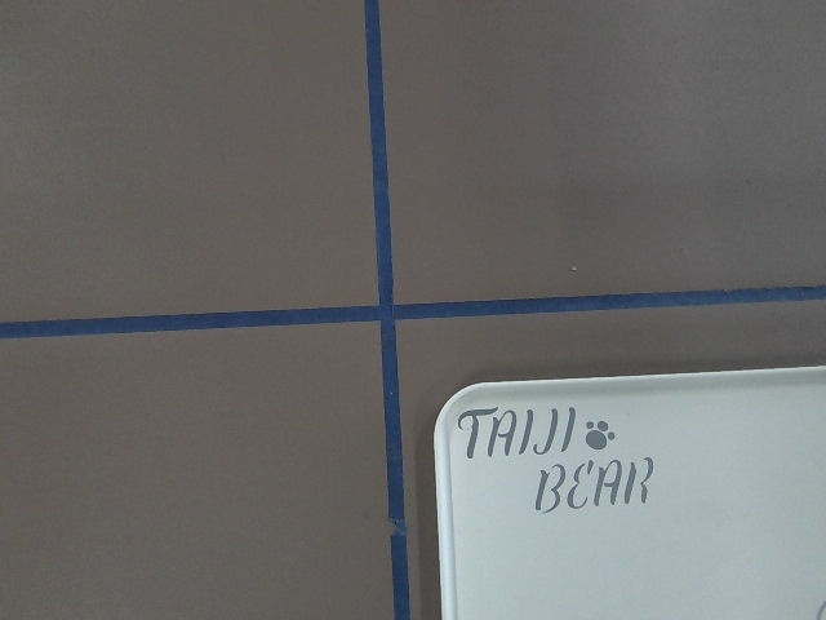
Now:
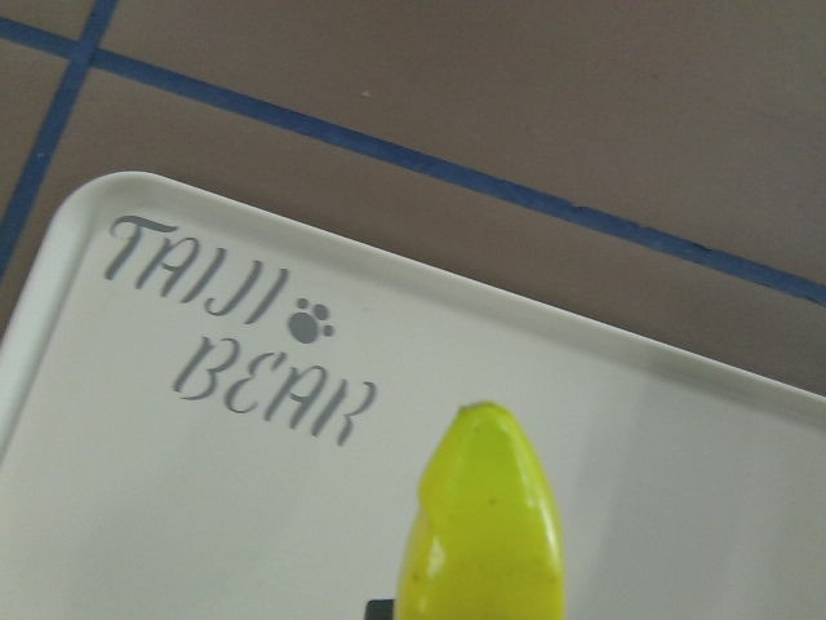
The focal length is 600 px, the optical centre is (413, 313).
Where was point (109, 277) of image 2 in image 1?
[470, 456]
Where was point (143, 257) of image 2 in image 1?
[485, 435]
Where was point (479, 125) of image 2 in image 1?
[650, 264]
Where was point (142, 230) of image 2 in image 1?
[477, 418]
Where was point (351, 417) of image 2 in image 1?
[644, 483]
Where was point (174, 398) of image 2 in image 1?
[539, 514]
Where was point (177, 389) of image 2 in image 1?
[538, 508]
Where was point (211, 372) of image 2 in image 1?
[553, 490]
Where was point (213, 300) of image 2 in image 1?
[537, 445]
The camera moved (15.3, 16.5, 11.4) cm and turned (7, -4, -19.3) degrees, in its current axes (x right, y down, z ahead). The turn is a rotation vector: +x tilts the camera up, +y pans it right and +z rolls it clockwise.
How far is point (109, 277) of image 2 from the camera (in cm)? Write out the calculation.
In image 1: (470, 456)
Lens distortion: small
Corrected for the turn = (470, 456) rotated by (-7, 4, 19.3) degrees = (449, 555)
Disparity in x = 449 - 109 = 340 px
Pixels from centre = 449 - 413 = 36 px
Depth = (focal length * move right - pixels from centre * move ahead) / disparity = (600 * 15.3 - 36 * 11.4) / 340 = (9180 - 410.4) / 340 = 8769.6 / 340 = 25.8 cm
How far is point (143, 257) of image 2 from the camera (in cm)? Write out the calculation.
In image 1: (485, 435)
Lens distortion: small
Corrected for the turn = (485, 435) rotated by (-7, 4, 19.3) degrees = (471, 539)
Disparity in x = 471 - 143 = 328 px
Pixels from centre = 471 - 413 = 58 px
Depth = (focal length * move right - pixels from centre * move ahead) / disparity = (600 * 15.3 - 58 * 11.4) / 328 = (9180 - 661.2) / 328 = 8518.8 / 328 = 26.0 cm
